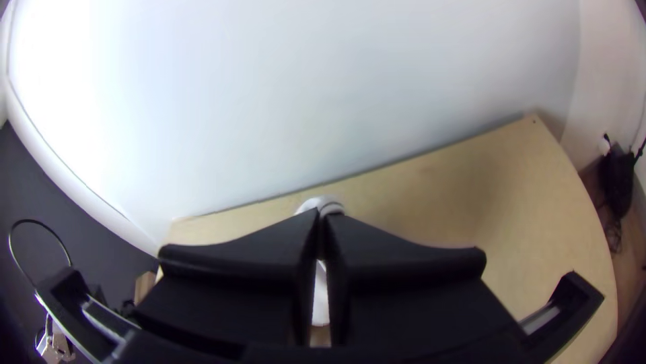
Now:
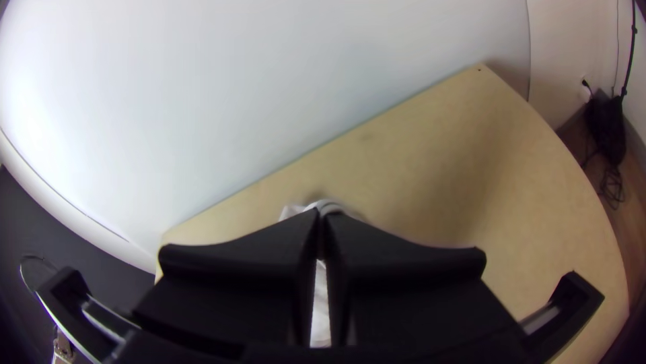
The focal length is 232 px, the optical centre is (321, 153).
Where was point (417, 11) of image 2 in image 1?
[497, 54]
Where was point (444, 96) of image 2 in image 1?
[503, 142]
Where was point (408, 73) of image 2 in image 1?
[472, 110]
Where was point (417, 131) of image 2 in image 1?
[477, 173]
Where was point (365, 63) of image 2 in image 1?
[440, 94]
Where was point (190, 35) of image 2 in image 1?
[264, 21]
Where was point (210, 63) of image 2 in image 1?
[281, 58]
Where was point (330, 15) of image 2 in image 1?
[423, 39]
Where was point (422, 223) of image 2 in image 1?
hidden
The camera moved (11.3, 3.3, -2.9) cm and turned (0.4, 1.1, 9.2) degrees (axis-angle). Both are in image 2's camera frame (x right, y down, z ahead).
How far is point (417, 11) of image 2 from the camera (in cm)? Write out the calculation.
Match in image 1: (497, 54)
Lens distortion: too large to triangulate
Depth ≈ 35.7 cm
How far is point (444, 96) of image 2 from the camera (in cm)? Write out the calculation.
Match in image 1: (503, 142)
Lens distortion: too large to triangulate
Depth ≈ 40.5 cm
